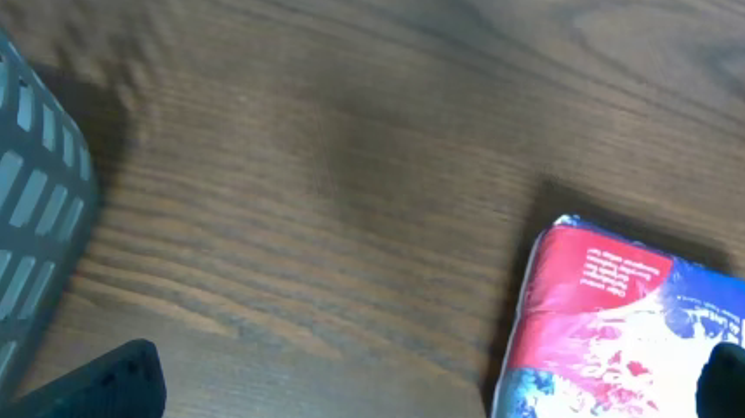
### What distance separates the red-and-purple pack from the camera?
281mm

### Need the left-right offset of the red-and-purple pack wrt the fingertips.
right: 98mm

